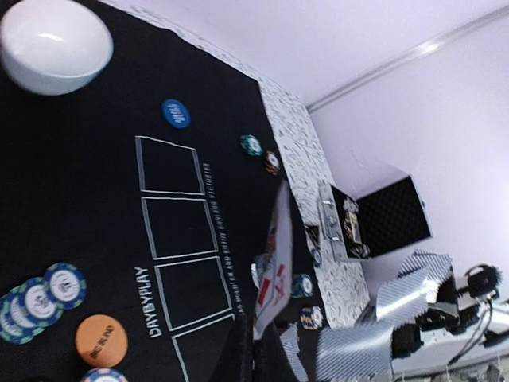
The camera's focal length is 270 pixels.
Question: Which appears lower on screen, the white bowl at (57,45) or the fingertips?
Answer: the fingertips

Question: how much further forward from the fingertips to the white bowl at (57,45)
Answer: about 7.5 in

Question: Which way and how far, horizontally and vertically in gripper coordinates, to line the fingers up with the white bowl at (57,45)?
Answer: 8.1 in left, 5.2 in up

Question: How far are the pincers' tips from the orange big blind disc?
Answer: about 7.0 in

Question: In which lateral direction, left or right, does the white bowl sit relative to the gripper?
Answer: left

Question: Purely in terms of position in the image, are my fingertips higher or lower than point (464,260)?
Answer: lower

